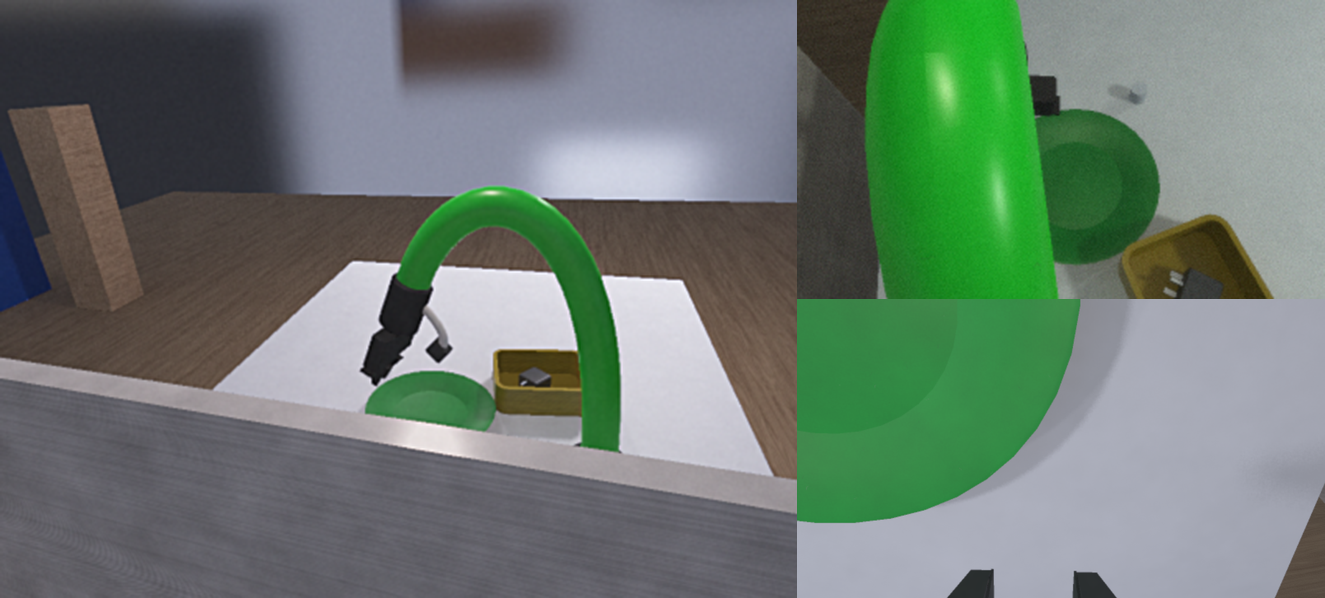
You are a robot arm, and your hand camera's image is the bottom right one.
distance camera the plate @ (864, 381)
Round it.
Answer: 18 cm, roughly.
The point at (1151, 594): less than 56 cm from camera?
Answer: yes
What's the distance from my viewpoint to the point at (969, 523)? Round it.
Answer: 25 cm.
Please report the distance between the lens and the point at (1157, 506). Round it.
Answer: 26 cm, roughly.
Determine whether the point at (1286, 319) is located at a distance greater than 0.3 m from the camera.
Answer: no
